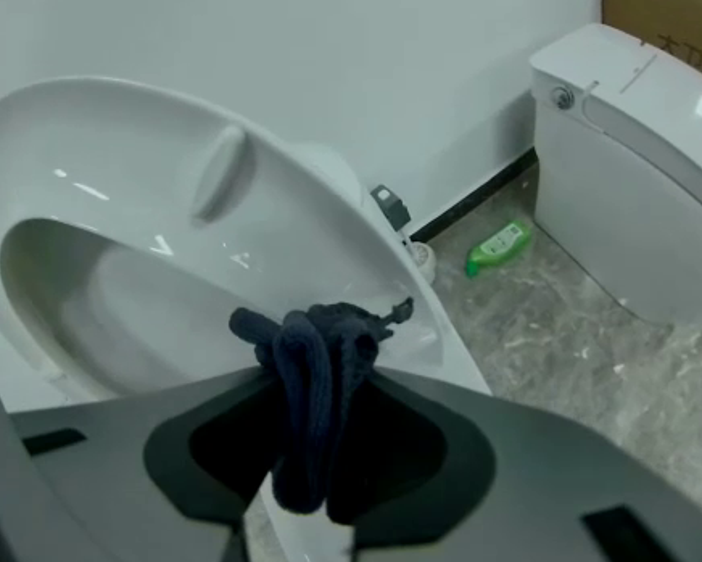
How much distance separates the camera from the green bottle at column 504, row 248? Measure in millimetres.
Answer: Around 664 millimeters.
At what distance from the camera does the raised seat at column 147, row 206 appear? Measure in millimetres.
Answer: I'd say 85 millimeters.
how far between the dark blue cloth at column 313, row 390 and the green bottle at column 504, row 248
Measure in millimetres.
Answer: Roughly 751 millimeters in a straight line.
